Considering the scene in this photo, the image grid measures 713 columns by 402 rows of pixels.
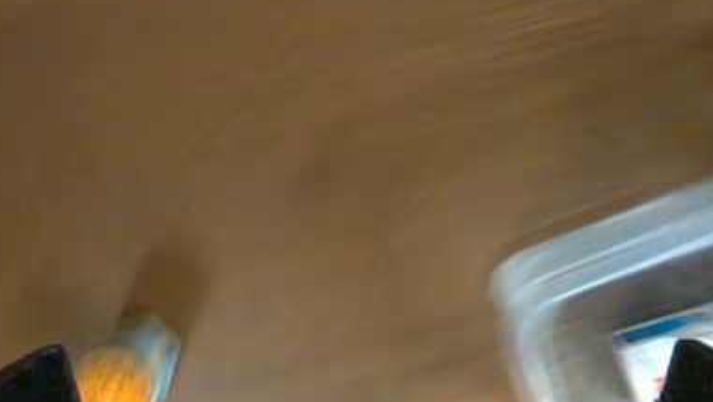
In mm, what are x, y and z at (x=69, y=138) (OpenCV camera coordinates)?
(-160, -35, 340)

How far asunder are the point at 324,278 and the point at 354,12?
150 mm

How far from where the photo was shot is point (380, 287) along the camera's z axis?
0.34 m

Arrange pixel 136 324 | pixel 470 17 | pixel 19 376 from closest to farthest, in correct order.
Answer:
1. pixel 19 376
2. pixel 470 17
3. pixel 136 324

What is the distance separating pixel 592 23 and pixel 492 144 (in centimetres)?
8.8

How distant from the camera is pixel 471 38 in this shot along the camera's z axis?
0.33m

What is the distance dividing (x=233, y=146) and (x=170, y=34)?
0.07 meters

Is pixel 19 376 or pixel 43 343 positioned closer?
pixel 19 376

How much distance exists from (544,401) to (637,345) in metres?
0.07

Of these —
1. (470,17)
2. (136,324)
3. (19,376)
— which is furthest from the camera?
(136,324)

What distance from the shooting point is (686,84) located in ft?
1.08

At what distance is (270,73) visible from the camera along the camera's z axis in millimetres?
334

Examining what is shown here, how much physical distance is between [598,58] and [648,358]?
0.532 ft

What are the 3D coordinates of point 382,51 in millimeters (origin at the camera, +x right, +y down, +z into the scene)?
(15, -83, 331)

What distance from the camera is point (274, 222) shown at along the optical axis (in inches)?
13.49

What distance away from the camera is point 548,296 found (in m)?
0.34

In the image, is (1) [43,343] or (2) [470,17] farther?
(1) [43,343]

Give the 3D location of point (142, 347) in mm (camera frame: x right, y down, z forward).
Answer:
(-118, 81, 344)

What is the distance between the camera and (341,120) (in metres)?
0.34

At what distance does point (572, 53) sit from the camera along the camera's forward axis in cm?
32.9

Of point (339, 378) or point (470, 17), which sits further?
point (339, 378)

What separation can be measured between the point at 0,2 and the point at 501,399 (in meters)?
0.36

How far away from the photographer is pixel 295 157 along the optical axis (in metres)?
0.34
